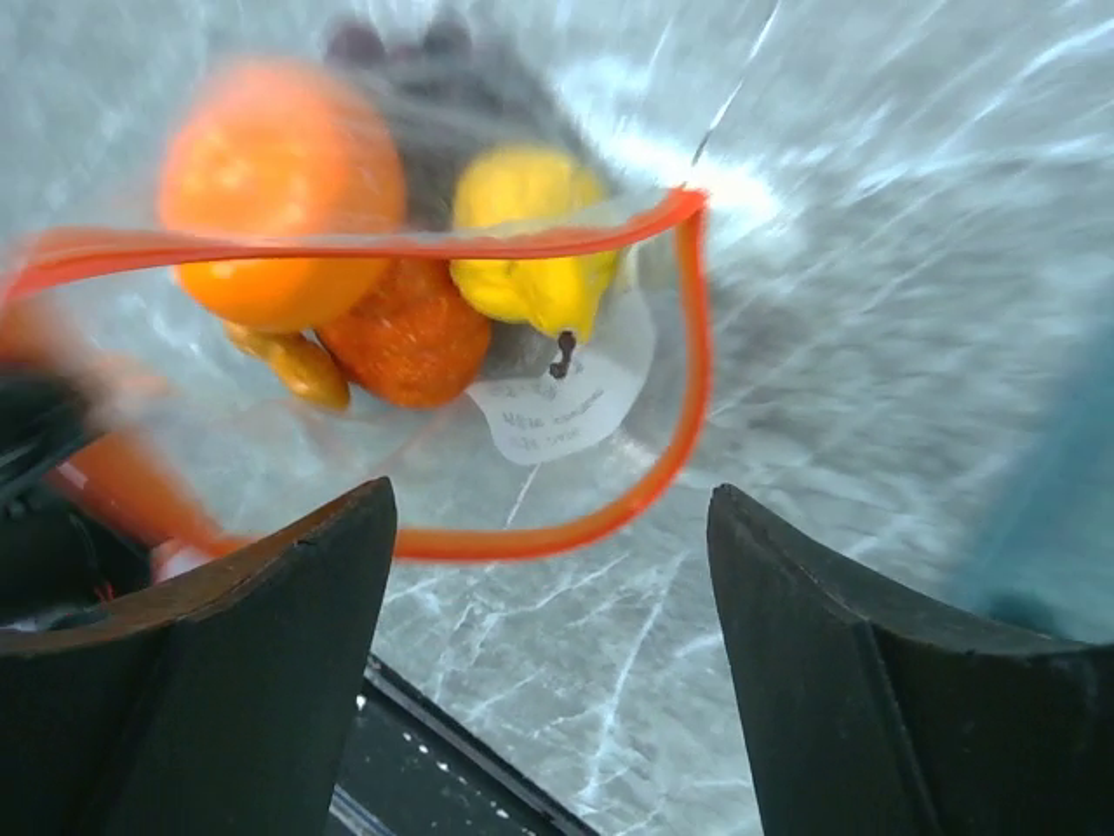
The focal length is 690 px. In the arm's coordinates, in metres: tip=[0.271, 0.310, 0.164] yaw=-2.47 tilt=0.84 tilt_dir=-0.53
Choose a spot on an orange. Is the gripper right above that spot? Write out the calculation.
Orange: pixel (284, 152)
Where the gripper would land: (694, 424)
Error right in the image ≈ -0.101 m
Error up in the image ≈ 0.092 m
Image right, in the arm's axes = (cos(yaw), sin(yaw)) = (cos(-2.47), sin(-2.47)) = (-0.783, -0.622)
Image up, in the arm's axes = (-sin(yaw), cos(yaw)) = (0.622, -0.783)
Move = error right × image right + error up × image up = -0.101 × (-0.783, -0.622) + 0.092 × (0.622, -0.783) = (0.136, -0.009) m
New position = tip + move = (0.271, 0.310) + (0.136, -0.009) = (0.407, 0.301) m
Distance to move = √(0.136² + (-0.009)²) = 0.136 m
Lined up (within 0.02 m)? 0.136 ≥ 0.02, so no
